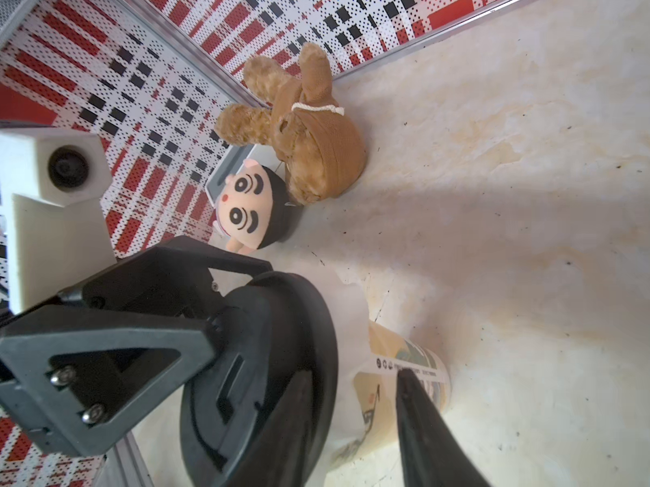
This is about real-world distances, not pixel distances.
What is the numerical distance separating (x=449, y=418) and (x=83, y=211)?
28.1 centimetres

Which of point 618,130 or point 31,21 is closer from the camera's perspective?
point 618,130

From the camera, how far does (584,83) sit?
0.233m

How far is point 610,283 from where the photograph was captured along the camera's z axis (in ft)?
0.574

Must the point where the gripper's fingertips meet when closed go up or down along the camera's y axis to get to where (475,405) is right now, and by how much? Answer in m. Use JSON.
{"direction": "down", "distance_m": 0.070}

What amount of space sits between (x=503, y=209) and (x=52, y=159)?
1.030 feet

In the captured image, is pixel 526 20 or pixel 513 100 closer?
pixel 513 100

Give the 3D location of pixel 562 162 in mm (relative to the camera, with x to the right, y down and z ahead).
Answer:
(213, -68, 222)

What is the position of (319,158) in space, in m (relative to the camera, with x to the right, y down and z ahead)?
(-0.004, -0.100, 0.343)

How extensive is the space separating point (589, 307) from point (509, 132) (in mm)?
175

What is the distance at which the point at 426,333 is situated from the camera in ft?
0.823

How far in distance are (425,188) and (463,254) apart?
92 millimetres

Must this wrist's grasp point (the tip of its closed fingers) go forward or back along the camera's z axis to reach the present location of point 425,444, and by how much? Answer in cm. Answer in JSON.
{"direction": "back", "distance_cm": 3.3}

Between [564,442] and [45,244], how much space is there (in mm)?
314

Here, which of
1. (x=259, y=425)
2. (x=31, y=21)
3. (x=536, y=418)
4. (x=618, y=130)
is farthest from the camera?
(x=31, y=21)

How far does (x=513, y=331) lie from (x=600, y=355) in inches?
2.05

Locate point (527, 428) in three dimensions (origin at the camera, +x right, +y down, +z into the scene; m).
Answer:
(0.143, 0.122, 0.180)

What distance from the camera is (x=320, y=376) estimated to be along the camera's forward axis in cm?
10.0

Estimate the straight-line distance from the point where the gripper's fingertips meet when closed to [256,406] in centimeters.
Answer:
3.4

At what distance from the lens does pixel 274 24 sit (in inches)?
21.16

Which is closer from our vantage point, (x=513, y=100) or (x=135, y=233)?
(x=513, y=100)

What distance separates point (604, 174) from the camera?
19.9cm

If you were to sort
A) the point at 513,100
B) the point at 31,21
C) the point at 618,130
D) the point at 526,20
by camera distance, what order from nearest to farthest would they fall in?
the point at 618,130 < the point at 513,100 < the point at 526,20 < the point at 31,21

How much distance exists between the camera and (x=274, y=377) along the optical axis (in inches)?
3.86

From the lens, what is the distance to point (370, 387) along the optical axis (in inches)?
4.77

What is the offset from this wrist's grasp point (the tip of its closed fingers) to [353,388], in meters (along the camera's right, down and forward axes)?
(0.001, 0.005, 0.015)

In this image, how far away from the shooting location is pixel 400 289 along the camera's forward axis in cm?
28.7
